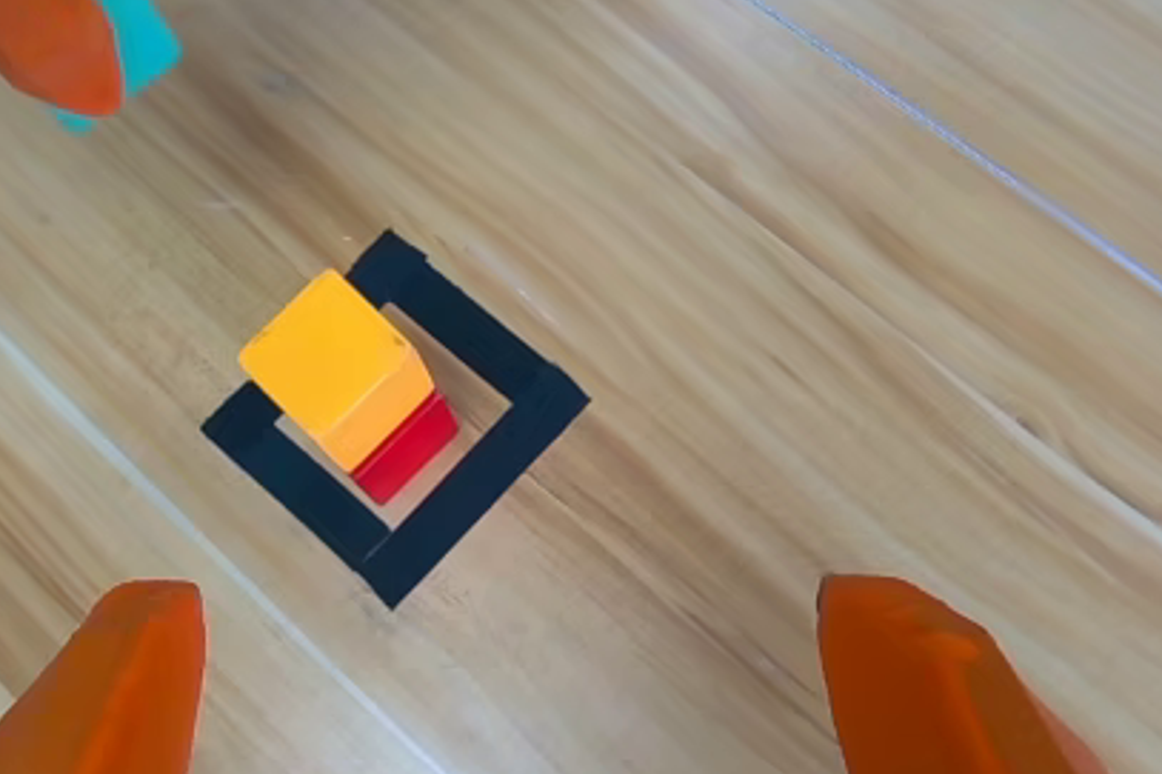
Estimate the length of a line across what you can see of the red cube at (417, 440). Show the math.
Physical size ≈ 4.1 cm
Edges: (364, 490), (451, 409)
Size in pixels = √((451 − 364)² + (490 − 409)²) = 119 px
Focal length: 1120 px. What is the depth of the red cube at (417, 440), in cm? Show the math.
Distance = focal length × physical size / size in pixels = 1120 × 4.1 / 119 = 38.6 cm
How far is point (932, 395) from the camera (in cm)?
37.8
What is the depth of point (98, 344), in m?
0.43
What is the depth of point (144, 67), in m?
0.31
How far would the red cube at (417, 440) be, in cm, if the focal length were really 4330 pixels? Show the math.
Distance = focal length × physical size / size in pixels = 4330 × 4.1 / 119 = 149.2 cm
